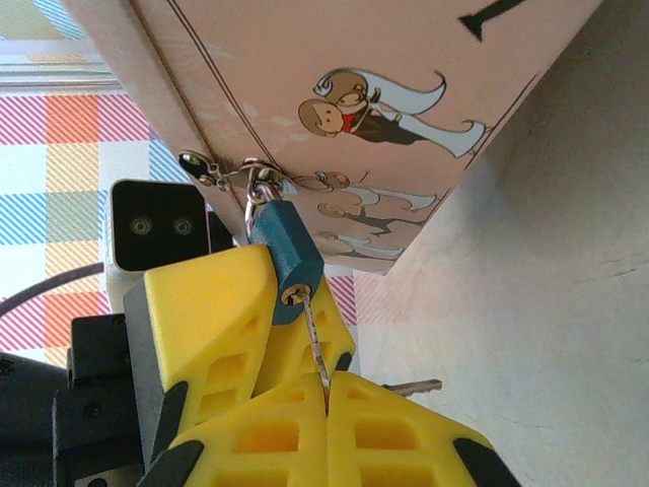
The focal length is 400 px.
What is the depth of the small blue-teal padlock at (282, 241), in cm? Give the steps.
Real span ≈ 3.1 cm
Edge pixels: (270, 198), (303, 309)
Span in pixels = √((303 - 270)² + (309 - 198)²) = 116 px
Distance = focal length · real span / span in pixels = 400 · 3.1 / 116 = 10.7 cm
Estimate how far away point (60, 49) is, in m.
0.64
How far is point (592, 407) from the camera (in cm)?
14.4
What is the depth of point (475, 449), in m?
0.06
